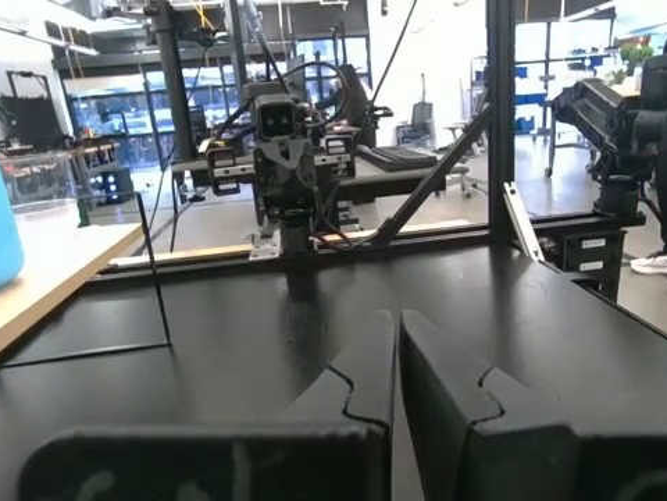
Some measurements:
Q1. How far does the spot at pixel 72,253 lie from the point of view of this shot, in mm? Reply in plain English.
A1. From the lens, the spot at pixel 72,253 is about 405 mm away.

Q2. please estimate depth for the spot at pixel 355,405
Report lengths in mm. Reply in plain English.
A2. From the lens, the spot at pixel 355,405 is about 62 mm away.

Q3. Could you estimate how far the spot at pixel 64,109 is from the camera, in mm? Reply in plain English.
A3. From where the picture was taken, the spot at pixel 64,109 is about 4688 mm away.

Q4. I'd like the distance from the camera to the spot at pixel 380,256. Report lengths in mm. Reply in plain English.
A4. The spot at pixel 380,256 is at a depth of 769 mm.

